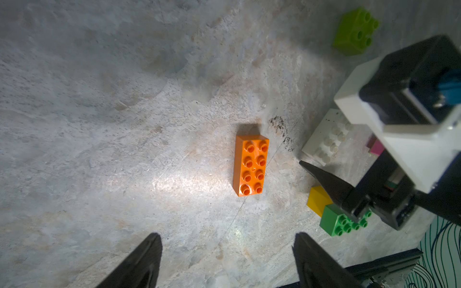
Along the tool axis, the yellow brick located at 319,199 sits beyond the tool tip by 12 centimetres.
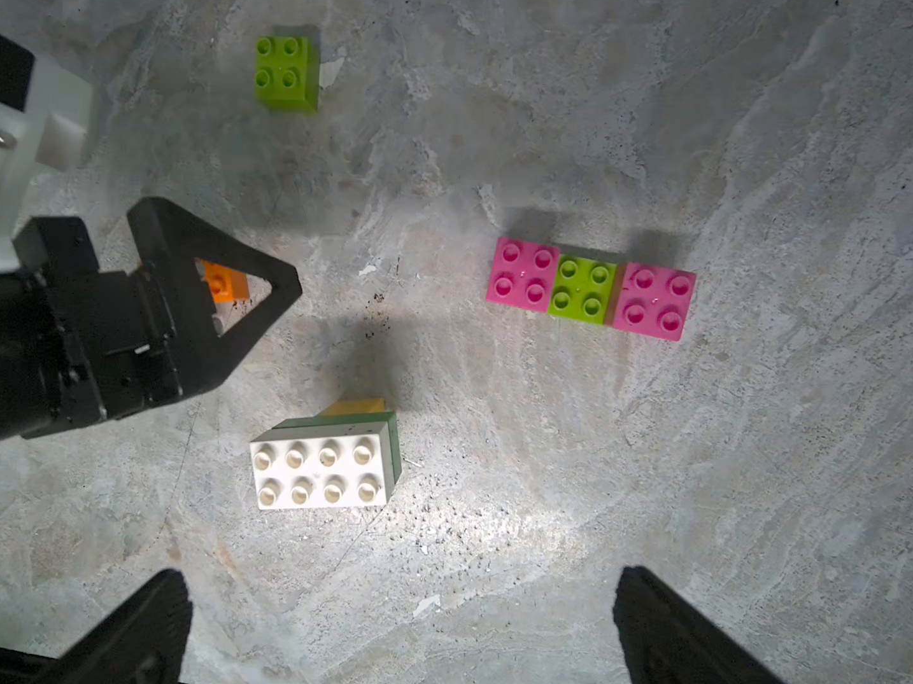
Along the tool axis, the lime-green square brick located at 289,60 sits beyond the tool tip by 22 centimetres.
